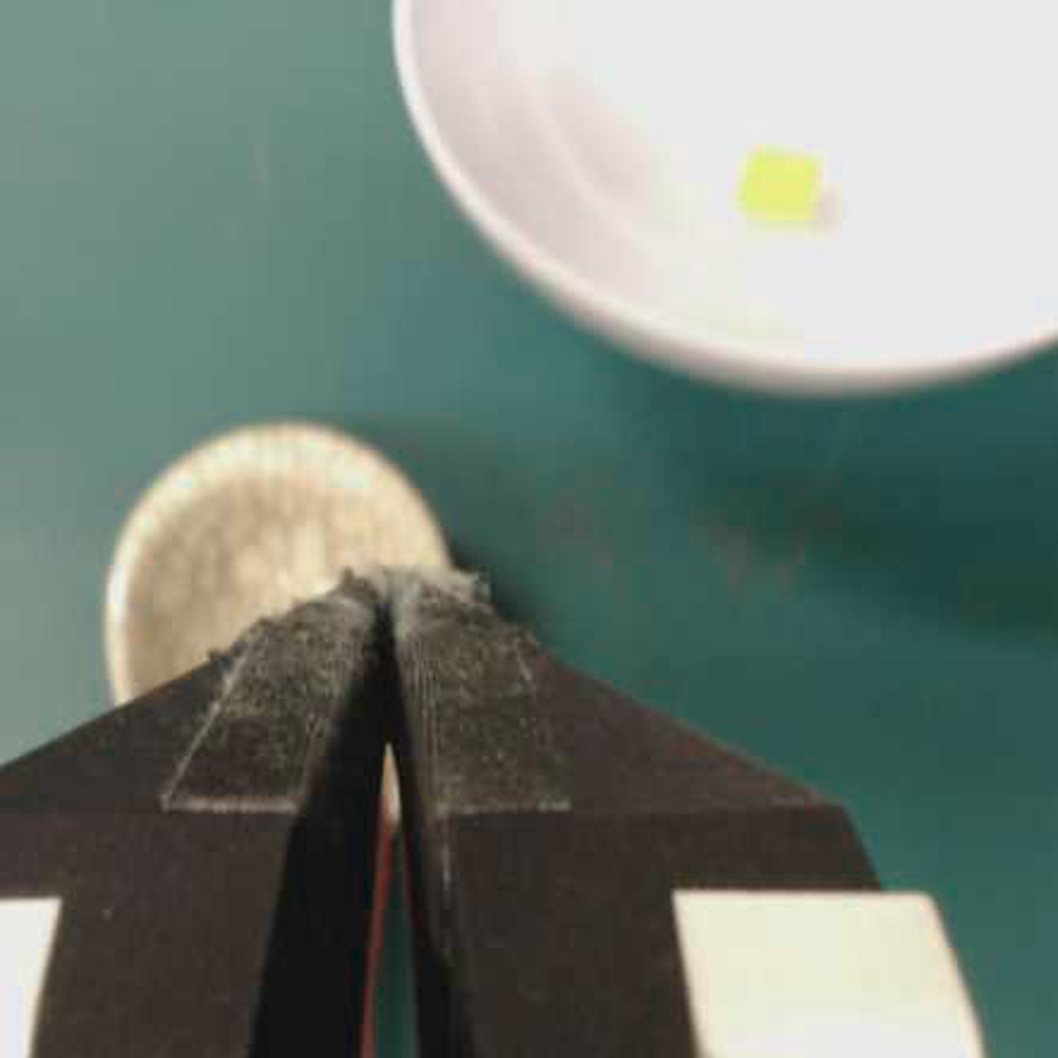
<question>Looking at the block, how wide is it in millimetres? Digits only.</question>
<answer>16</answer>
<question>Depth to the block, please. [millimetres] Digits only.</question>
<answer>323</answer>
